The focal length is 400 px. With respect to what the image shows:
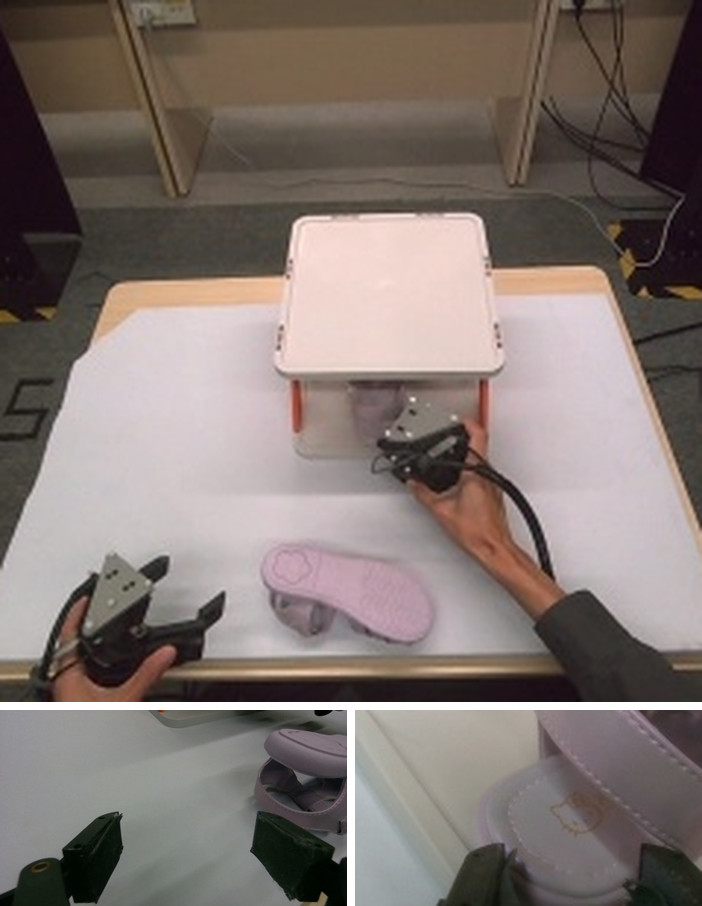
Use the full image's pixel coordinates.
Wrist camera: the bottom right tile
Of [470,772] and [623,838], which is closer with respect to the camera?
[623,838]

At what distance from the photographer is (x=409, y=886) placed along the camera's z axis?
0.398ft

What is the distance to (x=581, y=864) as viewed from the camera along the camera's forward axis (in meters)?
0.098

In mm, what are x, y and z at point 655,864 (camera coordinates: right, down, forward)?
(28, 12, 87)

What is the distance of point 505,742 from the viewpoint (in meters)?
0.162

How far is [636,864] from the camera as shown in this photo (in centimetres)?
10.3

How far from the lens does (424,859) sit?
0.126m

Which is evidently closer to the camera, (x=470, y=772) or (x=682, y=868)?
(x=682, y=868)

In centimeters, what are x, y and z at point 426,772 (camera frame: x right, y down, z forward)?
(-3.5, -1.2, 14.0)

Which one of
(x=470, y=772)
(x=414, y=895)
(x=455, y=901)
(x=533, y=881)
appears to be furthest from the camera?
(x=470, y=772)

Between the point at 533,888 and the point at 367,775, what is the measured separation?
0.080m

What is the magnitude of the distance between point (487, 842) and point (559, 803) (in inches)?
0.91

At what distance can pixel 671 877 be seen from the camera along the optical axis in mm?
80

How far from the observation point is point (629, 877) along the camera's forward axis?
100 millimetres

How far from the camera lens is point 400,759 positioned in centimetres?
13.7

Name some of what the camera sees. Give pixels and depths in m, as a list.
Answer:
- lilac sandal (662, 766): 0.083 m

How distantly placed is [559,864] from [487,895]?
0.027 meters

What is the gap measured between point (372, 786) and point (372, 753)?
12mm
